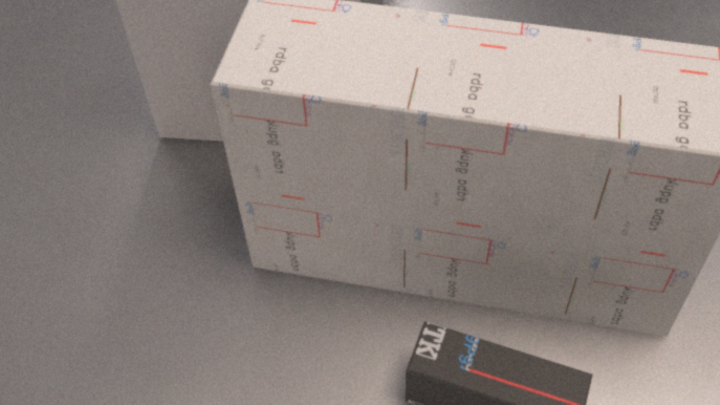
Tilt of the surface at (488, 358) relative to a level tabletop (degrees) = 0
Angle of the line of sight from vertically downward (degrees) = 36
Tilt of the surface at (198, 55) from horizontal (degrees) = 90
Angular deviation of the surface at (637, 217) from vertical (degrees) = 0
